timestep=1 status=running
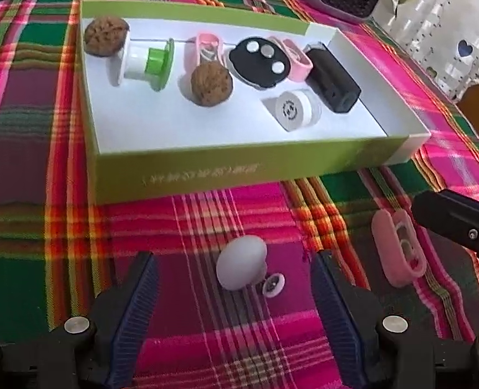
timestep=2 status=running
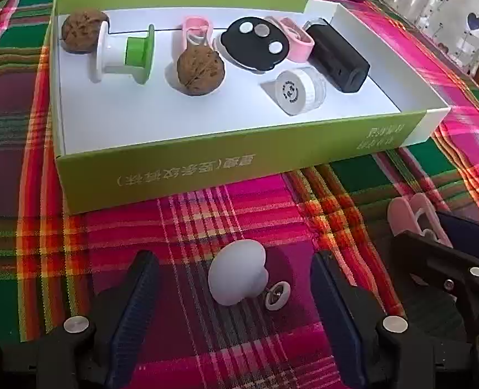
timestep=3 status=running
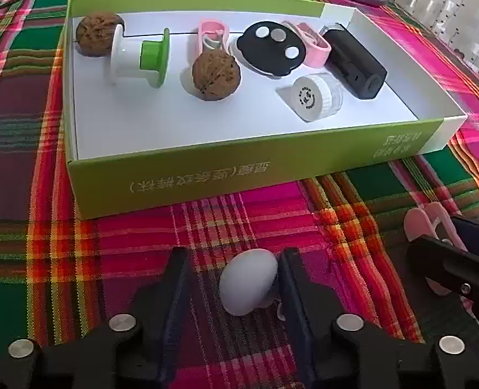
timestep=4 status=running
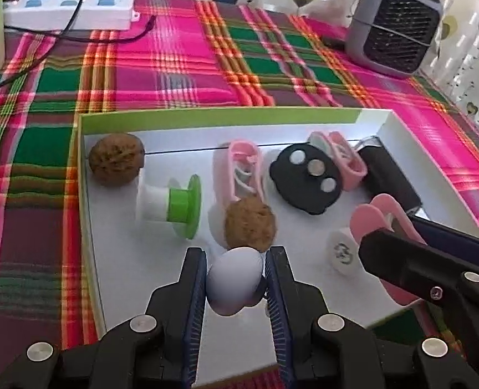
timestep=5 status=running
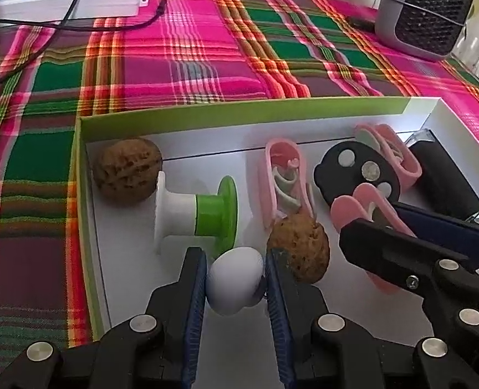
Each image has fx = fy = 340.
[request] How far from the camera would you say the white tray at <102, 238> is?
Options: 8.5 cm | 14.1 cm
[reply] 14.1 cm
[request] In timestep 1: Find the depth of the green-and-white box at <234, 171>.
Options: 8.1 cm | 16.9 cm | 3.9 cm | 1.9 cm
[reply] 16.9 cm
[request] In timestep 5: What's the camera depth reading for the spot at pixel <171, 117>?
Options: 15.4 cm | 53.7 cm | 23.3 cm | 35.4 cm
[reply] 15.4 cm
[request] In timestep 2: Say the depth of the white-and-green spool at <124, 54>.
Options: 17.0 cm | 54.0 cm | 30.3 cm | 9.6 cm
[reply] 17.0 cm
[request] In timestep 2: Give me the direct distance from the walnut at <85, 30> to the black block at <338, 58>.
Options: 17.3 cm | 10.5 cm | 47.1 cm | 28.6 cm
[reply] 17.3 cm
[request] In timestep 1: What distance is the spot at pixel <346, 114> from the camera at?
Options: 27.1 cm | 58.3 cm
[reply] 27.1 cm
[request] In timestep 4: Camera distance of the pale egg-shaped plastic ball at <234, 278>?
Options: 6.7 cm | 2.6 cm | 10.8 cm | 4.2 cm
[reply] 10.8 cm
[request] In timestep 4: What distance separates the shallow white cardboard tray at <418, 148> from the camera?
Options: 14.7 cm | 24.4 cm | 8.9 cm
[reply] 24.4 cm
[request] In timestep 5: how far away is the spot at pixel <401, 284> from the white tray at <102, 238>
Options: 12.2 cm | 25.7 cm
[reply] 12.2 cm
